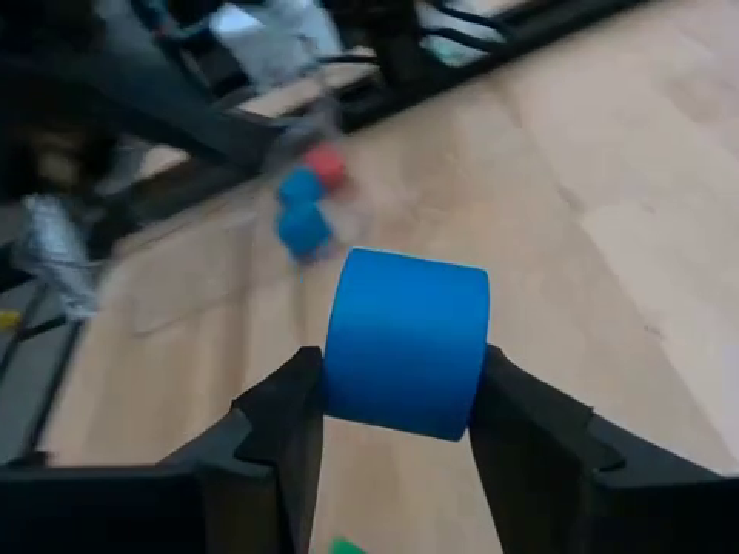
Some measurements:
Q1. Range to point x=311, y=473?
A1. ~8.3 cm

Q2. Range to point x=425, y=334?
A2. ~9.5 cm

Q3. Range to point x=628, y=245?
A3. ~28.5 cm

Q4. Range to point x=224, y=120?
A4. ~16.2 cm

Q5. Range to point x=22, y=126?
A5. ~15.9 cm

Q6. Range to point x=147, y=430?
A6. ~34.1 cm

